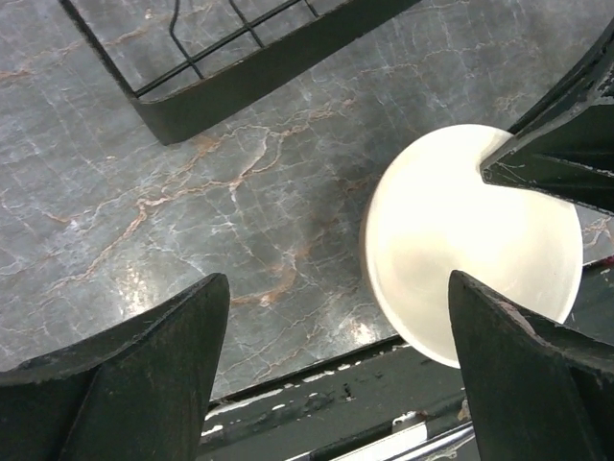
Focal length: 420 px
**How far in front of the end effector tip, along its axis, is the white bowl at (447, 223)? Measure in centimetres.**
Close to 7.7 centimetres.

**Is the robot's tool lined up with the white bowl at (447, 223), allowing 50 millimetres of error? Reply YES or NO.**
NO

